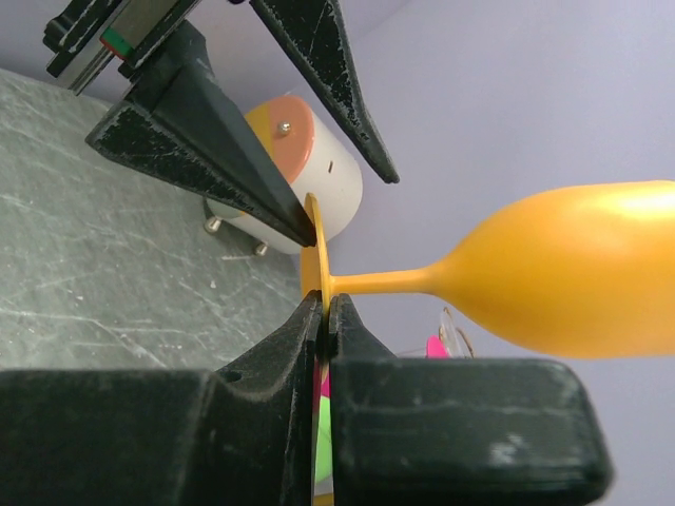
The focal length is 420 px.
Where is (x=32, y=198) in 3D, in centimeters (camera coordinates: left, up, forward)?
(36.8, 6.0, 48.2)

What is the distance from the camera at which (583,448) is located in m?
0.036

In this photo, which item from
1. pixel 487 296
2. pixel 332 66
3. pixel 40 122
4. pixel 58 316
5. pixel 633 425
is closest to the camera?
pixel 332 66

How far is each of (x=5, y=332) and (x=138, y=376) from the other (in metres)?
0.487

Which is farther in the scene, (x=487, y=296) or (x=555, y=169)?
(x=555, y=169)

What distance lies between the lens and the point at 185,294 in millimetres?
619

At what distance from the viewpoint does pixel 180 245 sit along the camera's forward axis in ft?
2.152

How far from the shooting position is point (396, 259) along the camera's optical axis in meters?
0.829

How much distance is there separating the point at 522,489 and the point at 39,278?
543mm

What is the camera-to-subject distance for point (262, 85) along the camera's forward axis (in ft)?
2.772

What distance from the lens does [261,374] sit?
7.9cm

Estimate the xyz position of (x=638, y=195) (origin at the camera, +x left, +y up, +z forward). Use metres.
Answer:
(-0.121, 0.023, 0.170)

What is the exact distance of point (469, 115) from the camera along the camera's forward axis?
750 millimetres

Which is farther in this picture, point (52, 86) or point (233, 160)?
point (52, 86)

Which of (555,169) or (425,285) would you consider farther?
(555,169)

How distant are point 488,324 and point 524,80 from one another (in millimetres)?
668

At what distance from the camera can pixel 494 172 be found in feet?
2.419

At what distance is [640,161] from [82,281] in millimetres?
809

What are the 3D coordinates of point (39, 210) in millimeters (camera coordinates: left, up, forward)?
(361, 47, 483)

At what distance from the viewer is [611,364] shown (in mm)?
669

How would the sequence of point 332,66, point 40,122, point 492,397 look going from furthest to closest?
point 40,122, point 332,66, point 492,397

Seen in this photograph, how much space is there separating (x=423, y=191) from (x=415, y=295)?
204 millimetres

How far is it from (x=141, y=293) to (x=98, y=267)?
0.064 meters
